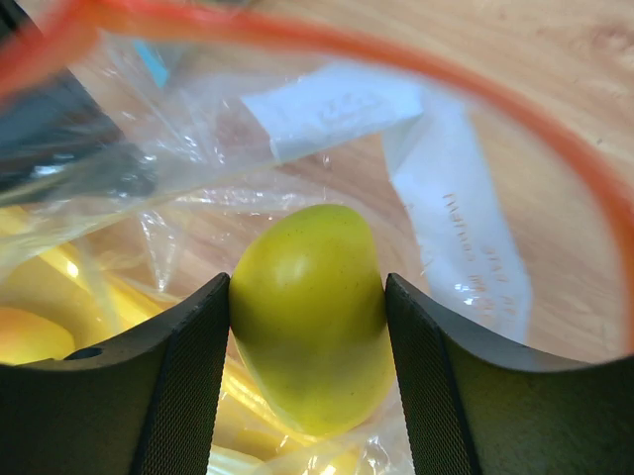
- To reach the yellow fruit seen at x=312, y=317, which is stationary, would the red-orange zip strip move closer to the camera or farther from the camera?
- Closer.
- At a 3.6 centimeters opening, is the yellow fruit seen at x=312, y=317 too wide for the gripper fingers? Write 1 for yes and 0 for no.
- 1
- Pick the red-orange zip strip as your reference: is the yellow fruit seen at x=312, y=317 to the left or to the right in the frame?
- Left.
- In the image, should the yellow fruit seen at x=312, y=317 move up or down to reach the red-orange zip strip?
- Up.
